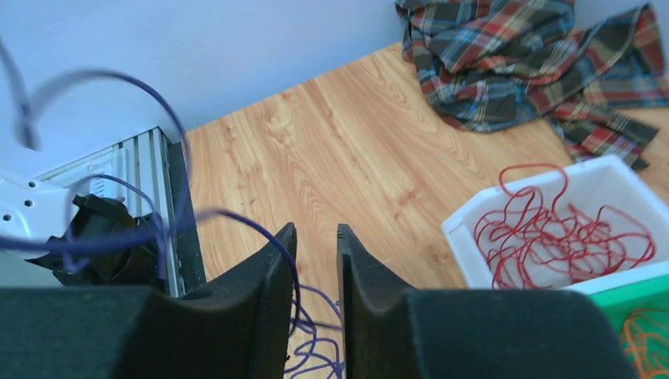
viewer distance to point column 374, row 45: 691 millimeters
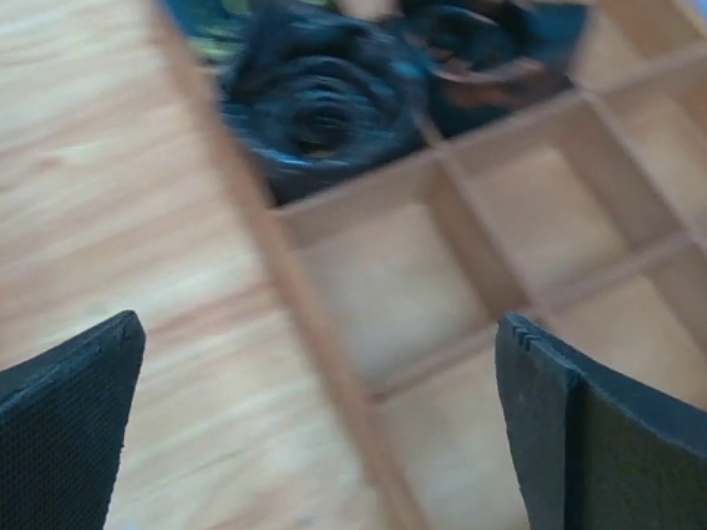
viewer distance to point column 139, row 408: 284 millimeters
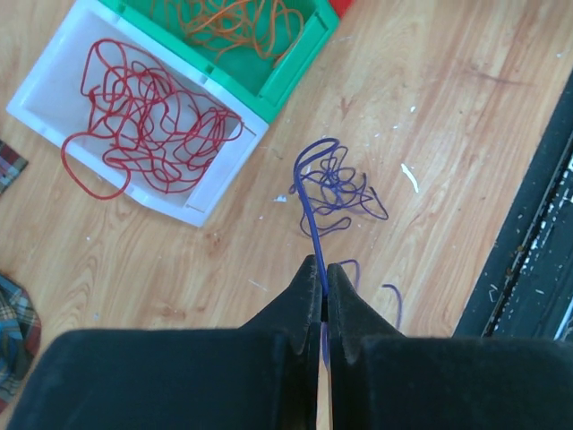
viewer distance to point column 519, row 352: 32 millimeters
